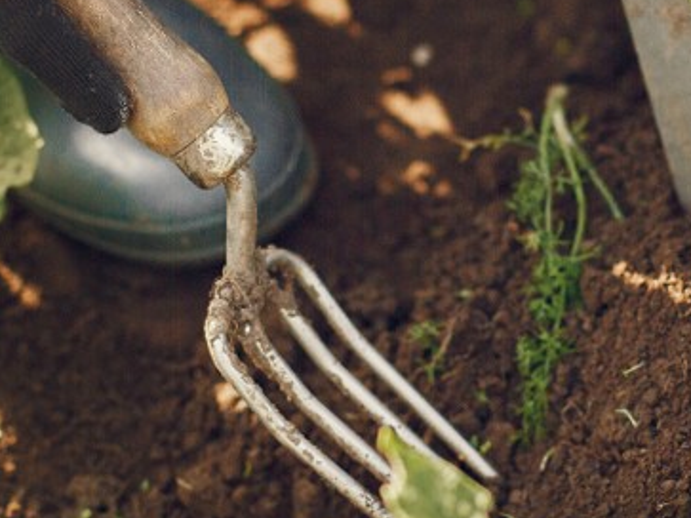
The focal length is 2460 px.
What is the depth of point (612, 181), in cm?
90.4
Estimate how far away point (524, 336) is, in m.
0.88
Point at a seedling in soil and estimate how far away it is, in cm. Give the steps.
Position in the image: (552, 246)
Edge pixels: (537, 440), (556, 86)
Span in the image = sqrt((556 - 537)^2 + (440 - 86)^2) = 355 px
True span: about 12.9 cm
Depth = focal length * true span / span in the image = 2460 * 12.9 / 355 = 89.4 cm
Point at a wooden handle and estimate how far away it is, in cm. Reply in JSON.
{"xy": [138, 48], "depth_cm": 77.1}
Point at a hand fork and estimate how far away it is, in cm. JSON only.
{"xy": [250, 267], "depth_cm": 81.8}
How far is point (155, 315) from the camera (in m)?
0.93
